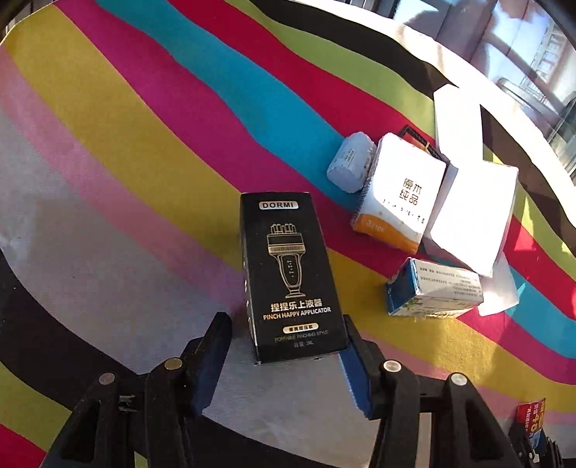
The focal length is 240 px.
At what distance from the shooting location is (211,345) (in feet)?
0.284

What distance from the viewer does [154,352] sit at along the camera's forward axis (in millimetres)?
97

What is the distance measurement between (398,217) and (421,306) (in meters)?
0.059

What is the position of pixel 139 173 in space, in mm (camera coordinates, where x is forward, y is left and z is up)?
(119, 87, 38)

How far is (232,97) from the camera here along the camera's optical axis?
0.507ft

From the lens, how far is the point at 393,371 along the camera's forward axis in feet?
0.226

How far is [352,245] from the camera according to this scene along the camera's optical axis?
164 millimetres

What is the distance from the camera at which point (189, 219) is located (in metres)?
0.133

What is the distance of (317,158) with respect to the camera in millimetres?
186

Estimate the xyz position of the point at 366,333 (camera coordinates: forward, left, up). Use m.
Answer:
(0.130, -0.048, -0.059)

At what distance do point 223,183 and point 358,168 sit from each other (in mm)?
96

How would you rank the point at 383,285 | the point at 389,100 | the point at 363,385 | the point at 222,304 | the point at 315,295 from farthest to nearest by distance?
1. the point at 389,100
2. the point at 383,285
3. the point at 222,304
4. the point at 315,295
5. the point at 363,385

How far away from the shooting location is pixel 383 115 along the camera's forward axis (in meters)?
0.205

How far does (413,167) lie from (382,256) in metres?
0.067

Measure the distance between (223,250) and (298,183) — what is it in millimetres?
76

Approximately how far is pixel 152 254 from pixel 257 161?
9.5cm

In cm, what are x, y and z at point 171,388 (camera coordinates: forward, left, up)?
(5.9, 3.7, -4.9)

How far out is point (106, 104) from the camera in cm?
9.7

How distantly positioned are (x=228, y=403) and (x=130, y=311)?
2.70 inches

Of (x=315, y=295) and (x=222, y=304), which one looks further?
(x=222, y=304)

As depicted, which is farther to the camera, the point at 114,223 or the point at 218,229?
the point at 218,229

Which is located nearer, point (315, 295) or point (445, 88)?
point (315, 295)

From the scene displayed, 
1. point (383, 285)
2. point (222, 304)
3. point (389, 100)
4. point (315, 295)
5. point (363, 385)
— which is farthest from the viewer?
point (389, 100)
